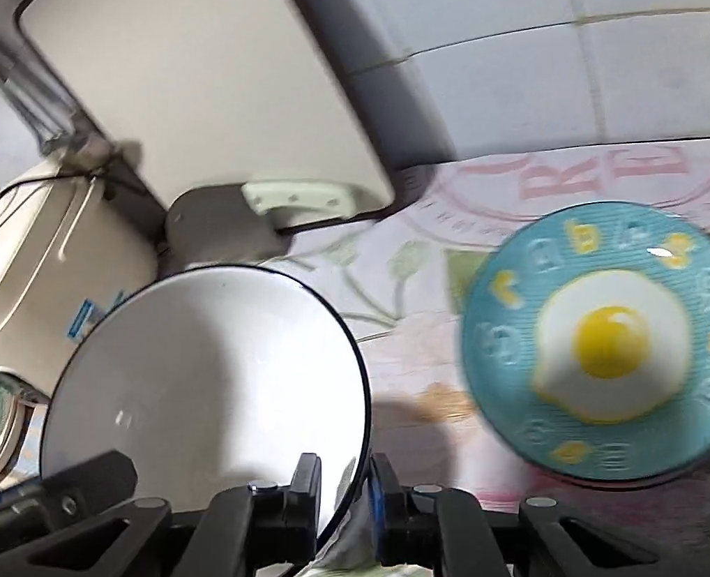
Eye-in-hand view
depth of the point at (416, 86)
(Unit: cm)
43.9 cm
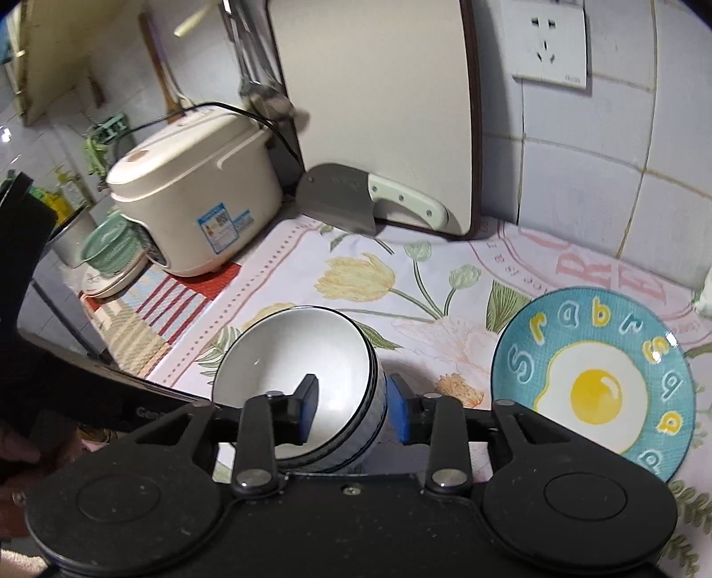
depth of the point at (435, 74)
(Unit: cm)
27.4 cm
